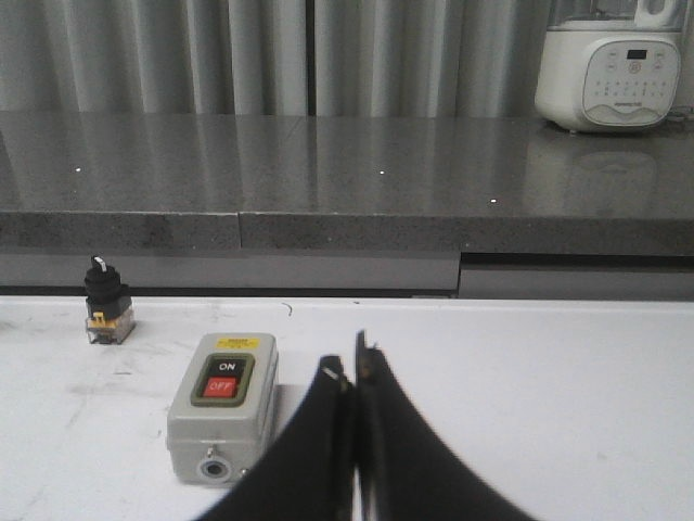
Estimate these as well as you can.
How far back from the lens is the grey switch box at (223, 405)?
~12.8 inches
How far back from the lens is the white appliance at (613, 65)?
~32.2 inches
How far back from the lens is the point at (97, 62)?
~42.6 inches
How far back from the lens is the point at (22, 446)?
~14.3 inches
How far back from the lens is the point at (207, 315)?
~20.7 inches
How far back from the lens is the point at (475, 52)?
~42.4 inches
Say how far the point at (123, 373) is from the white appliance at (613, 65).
~31.3 inches
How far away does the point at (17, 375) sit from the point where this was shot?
~17.1 inches
